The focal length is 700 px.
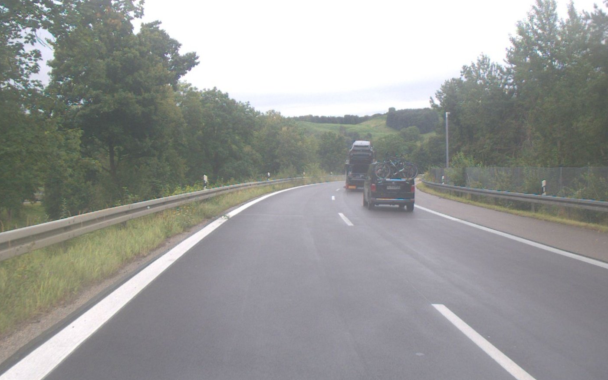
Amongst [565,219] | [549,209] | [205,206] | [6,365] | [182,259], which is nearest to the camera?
[6,365]

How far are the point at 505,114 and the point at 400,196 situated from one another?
29.6 meters

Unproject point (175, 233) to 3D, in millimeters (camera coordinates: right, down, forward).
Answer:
(-2885, 934, 15676)

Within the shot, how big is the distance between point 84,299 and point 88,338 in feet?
6.46

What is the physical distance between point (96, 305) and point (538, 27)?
32479 mm

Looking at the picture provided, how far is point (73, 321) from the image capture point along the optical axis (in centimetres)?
718

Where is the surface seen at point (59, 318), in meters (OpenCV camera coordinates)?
(-2.53, 1.26, 7.23)

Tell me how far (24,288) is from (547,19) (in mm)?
34098

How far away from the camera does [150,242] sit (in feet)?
42.8

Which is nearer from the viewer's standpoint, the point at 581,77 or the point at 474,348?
the point at 474,348

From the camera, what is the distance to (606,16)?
95.7 feet

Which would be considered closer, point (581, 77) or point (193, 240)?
point (193, 240)

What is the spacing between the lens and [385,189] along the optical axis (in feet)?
90.9

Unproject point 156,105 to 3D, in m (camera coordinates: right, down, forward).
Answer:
(-6.08, -3.29, 28.60)

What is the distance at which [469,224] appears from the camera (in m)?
22.3

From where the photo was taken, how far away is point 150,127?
29366mm

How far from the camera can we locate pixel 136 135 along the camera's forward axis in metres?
29.9

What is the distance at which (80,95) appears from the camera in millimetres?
27549

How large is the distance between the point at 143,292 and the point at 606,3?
87.9 feet

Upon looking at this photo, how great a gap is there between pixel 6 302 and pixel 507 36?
3287cm

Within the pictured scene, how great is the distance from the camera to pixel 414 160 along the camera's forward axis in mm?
27080

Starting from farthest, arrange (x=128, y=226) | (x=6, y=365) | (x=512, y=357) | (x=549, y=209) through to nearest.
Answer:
(x=549, y=209) → (x=128, y=226) → (x=512, y=357) → (x=6, y=365)

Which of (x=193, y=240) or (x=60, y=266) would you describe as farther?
(x=193, y=240)
